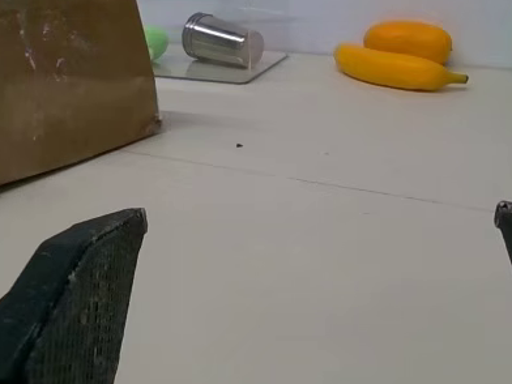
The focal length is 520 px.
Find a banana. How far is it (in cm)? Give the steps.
Location: (396, 71)
Edges: (334, 58), (461, 83)
Span in pixels = sqrt((461 - 334)**2 + (83 - 58)**2) = 129 px
True span ~ 15.2 cm
Depth = focal length * true span / span in pixels = 520 * 15.2 / 129 = 61.3 cm
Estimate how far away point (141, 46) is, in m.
0.417
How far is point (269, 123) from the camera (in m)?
0.471
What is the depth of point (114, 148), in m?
0.413
